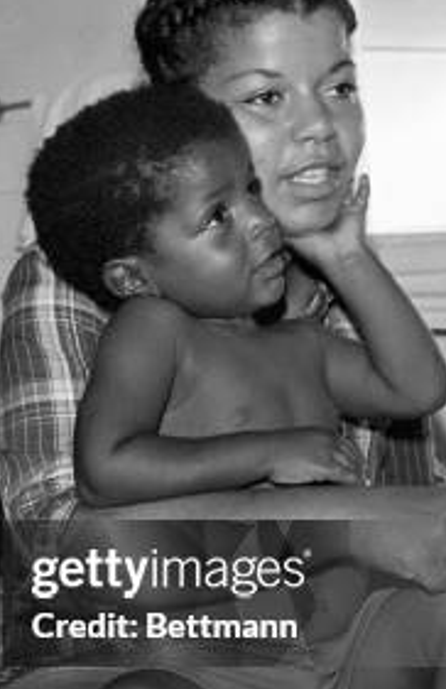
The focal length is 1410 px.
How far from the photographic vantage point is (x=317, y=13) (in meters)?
1.20

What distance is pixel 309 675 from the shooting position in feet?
3.33

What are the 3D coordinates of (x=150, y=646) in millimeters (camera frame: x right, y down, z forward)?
(-50, 210, 984)

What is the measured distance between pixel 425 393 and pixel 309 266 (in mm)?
155

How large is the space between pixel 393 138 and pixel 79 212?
115 cm

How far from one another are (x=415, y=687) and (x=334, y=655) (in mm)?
60

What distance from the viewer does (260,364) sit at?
45.1 inches

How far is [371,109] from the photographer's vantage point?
224 centimetres

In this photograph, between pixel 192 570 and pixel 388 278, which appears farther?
pixel 388 278

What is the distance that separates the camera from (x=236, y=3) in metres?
1.19

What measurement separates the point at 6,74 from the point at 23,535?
68.4 inches

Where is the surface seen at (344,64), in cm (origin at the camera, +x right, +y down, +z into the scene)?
(10, -24, 121)

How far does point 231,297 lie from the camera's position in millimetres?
1147

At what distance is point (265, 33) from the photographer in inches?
46.6

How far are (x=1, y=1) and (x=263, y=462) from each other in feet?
6.19

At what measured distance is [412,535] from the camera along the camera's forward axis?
37.6 inches

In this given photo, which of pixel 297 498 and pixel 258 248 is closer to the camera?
pixel 297 498

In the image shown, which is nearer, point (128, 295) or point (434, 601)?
point (434, 601)

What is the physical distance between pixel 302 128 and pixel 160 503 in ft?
1.21

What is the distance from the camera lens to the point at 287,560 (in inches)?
37.9

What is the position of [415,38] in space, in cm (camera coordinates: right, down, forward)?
(31, -49, 229)
